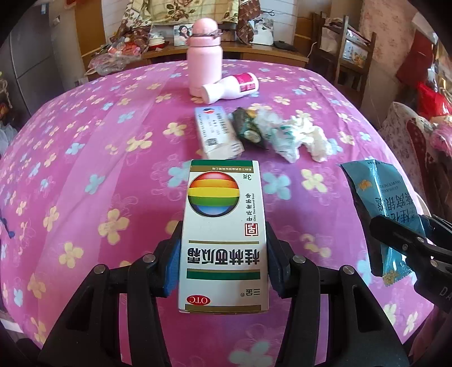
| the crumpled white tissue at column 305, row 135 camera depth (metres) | 0.220 |
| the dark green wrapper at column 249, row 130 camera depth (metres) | 0.206 |
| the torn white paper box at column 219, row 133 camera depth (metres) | 0.217 |
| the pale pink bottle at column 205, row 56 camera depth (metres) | 0.250 |
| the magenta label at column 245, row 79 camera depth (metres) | 0.288 |
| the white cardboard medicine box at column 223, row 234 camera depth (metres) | 0.097 |
